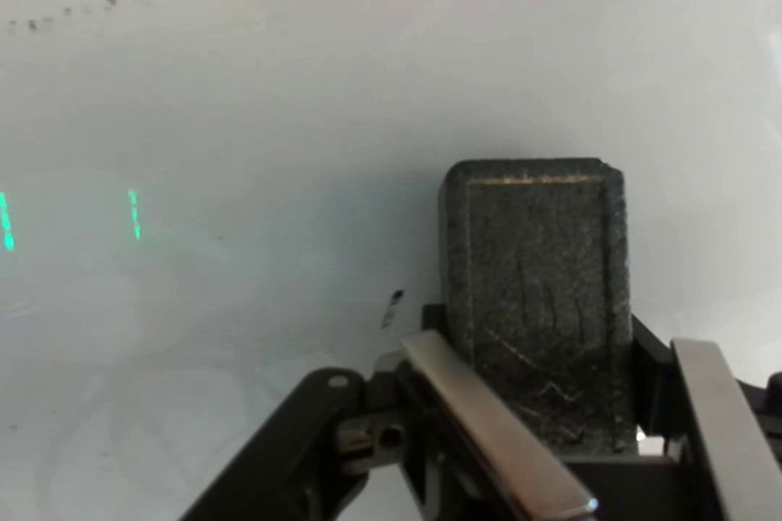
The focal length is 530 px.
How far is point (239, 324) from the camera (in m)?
0.171
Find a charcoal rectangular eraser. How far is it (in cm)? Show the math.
Position in the image: (533, 225)
Endpoints: (447, 310), (628, 303)
Size in the image = √((628 − 447)² + (310 − 303)²) = 181 px
Actual size ≈ 4.8 cm
Depth = focal length × actual size ÷ size in the image = 530 × 4.8 ÷ 181 = 14.1 cm
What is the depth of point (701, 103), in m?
0.182
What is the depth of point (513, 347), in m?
0.138
